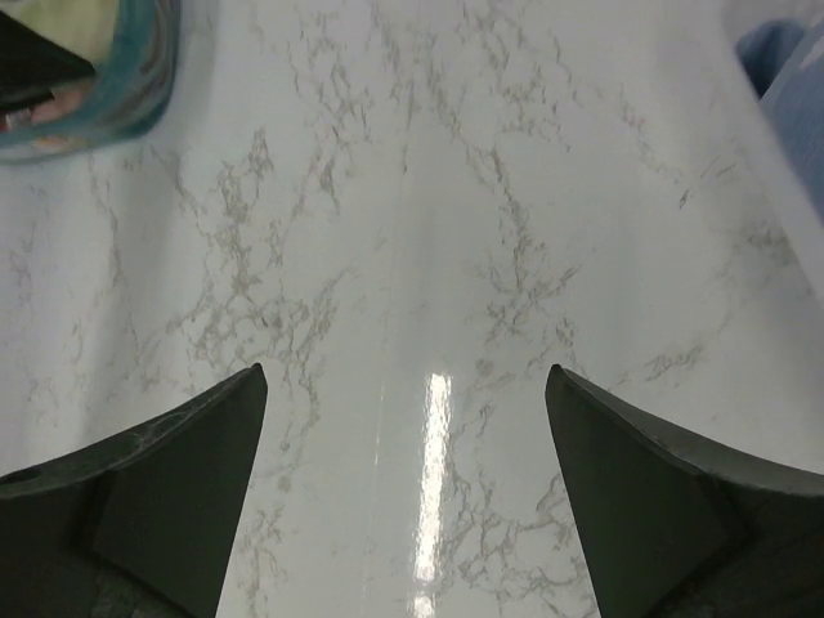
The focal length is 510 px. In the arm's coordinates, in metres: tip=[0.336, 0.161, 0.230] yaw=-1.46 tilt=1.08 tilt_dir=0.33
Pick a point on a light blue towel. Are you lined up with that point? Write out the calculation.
Light blue towel: pixel (762, 50)
Spot straight below the gripper: (528, 387)
Offset right in the picture ~ 0.141 m
Offset up in the picture ~ 0.169 m
Picture right, in the arm's axes = (cos(yaw), sin(yaw)) = (cos(-1.46), sin(-1.46)) = (0.111, -0.994)
Picture up, in the arm's axes = (-sin(yaw), cos(yaw)) = (0.994, 0.111)
Move = offset right * picture right + offset up * picture up = 0.141 * (0.111, -0.994) + 0.169 * (0.994, 0.111) = (0.184, -0.121) m
Target = tip + move = (0.336, 0.161) + (0.184, -0.121) = (0.520, 0.040) m
Distance to move = sqrt(0.184**2 + (-0.121)**2) = 0.220 m
Lined up (within 0.02 m)? 0.220 >= 0.02, so no
